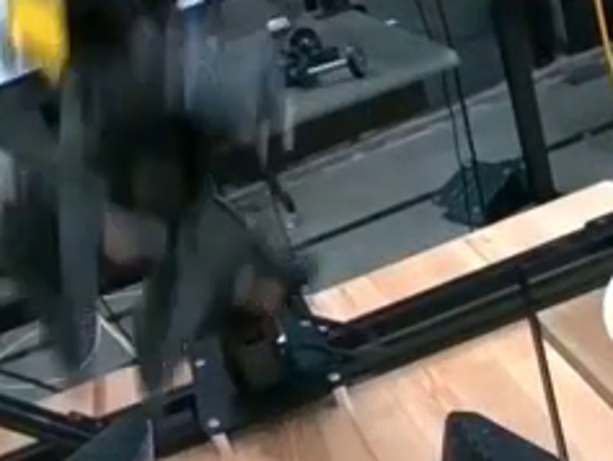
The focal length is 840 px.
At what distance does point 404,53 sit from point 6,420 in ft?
2.172

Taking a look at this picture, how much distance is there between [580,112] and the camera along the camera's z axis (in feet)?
11.245

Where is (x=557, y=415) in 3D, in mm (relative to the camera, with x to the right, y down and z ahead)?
(182, 136, 626)

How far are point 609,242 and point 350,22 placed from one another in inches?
25.47

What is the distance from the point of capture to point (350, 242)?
2.988 meters

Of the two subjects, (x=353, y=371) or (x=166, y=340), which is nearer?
(x=166, y=340)

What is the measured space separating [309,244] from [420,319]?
2329 millimetres

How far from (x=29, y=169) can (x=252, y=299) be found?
0.126m

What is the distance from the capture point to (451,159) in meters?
3.405

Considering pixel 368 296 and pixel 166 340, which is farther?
pixel 368 296

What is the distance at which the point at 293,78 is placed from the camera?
107.5 cm

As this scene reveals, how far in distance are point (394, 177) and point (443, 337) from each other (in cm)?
272.6

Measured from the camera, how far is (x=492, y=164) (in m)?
3.037

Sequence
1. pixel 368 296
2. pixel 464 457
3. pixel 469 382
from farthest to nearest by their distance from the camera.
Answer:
pixel 368 296
pixel 469 382
pixel 464 457

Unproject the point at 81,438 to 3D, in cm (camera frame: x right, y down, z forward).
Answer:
(-19.2, 17.7, 68.8)

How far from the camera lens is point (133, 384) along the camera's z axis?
2.682 ft

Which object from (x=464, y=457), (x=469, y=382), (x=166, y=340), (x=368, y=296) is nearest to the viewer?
(x=464, y=457)

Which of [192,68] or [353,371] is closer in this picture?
[192,68]

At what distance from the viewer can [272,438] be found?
0.674 meters

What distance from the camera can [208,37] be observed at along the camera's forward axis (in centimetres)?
33.4

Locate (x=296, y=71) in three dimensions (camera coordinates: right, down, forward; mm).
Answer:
(-16, -198, 1081)

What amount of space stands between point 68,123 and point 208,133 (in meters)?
0.057

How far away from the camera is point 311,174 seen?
145.61 inches
